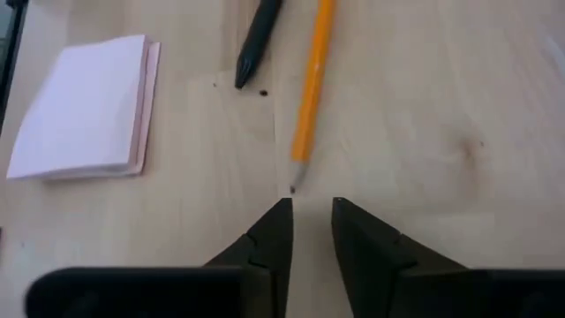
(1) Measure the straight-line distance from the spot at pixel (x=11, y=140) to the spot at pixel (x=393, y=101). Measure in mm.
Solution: 215 millimeters
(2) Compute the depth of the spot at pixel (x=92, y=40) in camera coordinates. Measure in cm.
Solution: 17.0 centimeters
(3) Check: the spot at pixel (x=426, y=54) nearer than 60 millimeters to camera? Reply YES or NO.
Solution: NO
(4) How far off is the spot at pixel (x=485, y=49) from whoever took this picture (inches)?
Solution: 4.1 inches
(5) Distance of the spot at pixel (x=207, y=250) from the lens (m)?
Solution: 0.118 meters
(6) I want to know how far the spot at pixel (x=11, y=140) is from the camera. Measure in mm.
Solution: 170 millimeters
